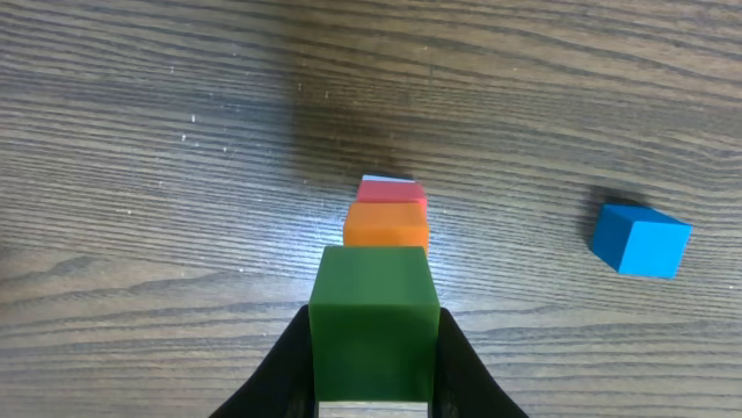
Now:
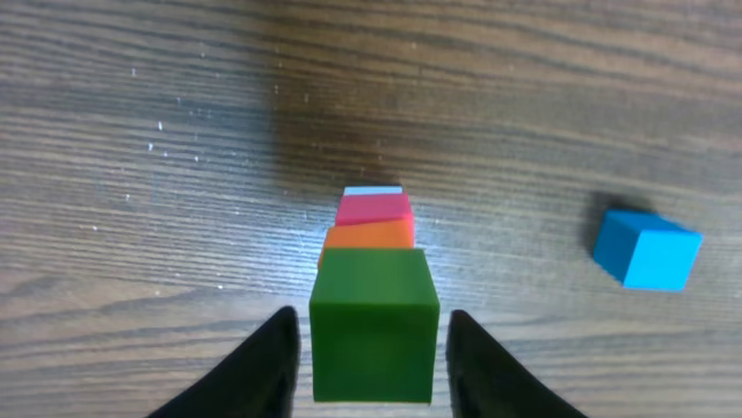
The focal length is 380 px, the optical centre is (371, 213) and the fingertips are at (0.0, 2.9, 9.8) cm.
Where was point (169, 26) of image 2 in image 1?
[206, 28]
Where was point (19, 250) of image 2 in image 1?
[60, 231]
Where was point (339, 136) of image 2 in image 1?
[355, 130]
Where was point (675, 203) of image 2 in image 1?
[667, 198]
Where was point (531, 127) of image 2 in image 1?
[533, 124]
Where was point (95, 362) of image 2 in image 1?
[122, 340]
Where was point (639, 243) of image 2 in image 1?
[632, 234]
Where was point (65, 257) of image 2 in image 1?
[101, 238]
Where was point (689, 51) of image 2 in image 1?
[679, 56]
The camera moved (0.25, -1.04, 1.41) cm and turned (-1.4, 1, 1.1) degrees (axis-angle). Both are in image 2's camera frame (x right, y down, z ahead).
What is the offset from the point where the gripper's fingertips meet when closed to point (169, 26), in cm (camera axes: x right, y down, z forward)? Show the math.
Match in image 1: (206, 28)
Lens distortion: small
Without the rotation = (206, 28) rotated by (1.4, -1, -1.1) degrees = (192, 18)
Parallax in x = 192 - 169 = 23 px
Pixels from centre = 192 - 371 = -179 px
Depth = (focal length · move right - pixels from centre · move ahead) / parallax = (380 · 0.25 - (-179) · 1.41) / 23 = (95 - (-252.39)) / 23 = 347.39 / 23 = 15.1 cm
Right of the camera = (x - centre x) · depth / focal length = (169 - 371) · 15.1 / 380 = -8.0 cm
Down from the camera = (y - centre y) · depth / focal length = (26 - 213) · 15.1 / 380 = -7.4 cm
From the fingertips = (right, down, depth) - fingertips = (-8.0, -7.4, 15.1) - (0.0, 2.9, 9.8) = (-8.0, -10.3, 5.3) cm
Would closing now pinch that exact spot? no
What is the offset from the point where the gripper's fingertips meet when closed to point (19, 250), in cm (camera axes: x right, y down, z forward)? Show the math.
Match in image 1: (60, 231)
Lens distortion: small
Without the rotation = (60, 231) rotated by (1.4, -1, -1.1) degrees = (49, 228)
Parallax in x = 49 - 19 = 30 px
Pixels from centre = 49 - 371 = -322 px
Depth = (focal length · move right - pixels from centre · move ahead) / parallax = (380 · 0.25 - (-322) · 1.41) / 30 = (95 - (-454.02)) / 30 = 549.02 / 30 = 18.3 cm
Right of the camera ≈ -17.2 cm
Down from the camera ≈ 1.8 cm
From the fingertips = (right, down, depth) - fingertips = (-17.2, 1.8, 18.3) - (0.0, 2.9, 9.8) = (-17.2, -1.1, 8.5) cm
Would closing now pinch that exact spot? no
